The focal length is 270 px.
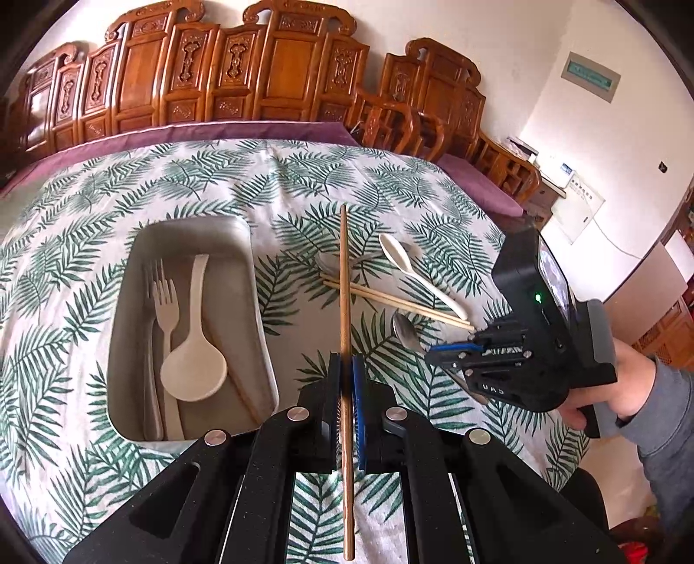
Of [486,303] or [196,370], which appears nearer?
[196,370]

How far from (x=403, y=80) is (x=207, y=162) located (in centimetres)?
117.4

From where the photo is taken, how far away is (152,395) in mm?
164

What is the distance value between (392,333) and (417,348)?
3.2 cm

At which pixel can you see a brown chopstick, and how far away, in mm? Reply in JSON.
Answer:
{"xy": [344, 277], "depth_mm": 154}

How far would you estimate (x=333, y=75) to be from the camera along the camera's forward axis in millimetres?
916

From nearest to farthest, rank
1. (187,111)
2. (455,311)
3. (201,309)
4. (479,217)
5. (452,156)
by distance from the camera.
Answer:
(201,309) < (455,311) < (479,217) < (187,111) < (452,156)

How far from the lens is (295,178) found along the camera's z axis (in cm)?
43.1

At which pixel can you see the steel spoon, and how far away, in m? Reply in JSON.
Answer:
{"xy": [405, 332], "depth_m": 0.281}

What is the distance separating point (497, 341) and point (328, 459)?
0.696 feet

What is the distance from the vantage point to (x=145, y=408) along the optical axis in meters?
0.15

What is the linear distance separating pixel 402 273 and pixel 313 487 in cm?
26.7

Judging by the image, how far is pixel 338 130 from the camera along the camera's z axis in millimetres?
1005

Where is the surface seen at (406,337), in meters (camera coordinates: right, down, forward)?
(0.064, 0.045, 0.276)

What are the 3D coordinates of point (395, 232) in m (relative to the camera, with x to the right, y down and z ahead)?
(0.075, -0.096, 0.397)

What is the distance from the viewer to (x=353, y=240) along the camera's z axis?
35.7 cm

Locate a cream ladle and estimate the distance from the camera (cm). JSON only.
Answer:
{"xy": [195, 364], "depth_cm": 17.7}

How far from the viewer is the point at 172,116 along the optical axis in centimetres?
78.9

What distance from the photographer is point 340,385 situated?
0.347ft

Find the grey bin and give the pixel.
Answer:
[260, 329]

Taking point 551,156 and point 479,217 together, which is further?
point 551,156
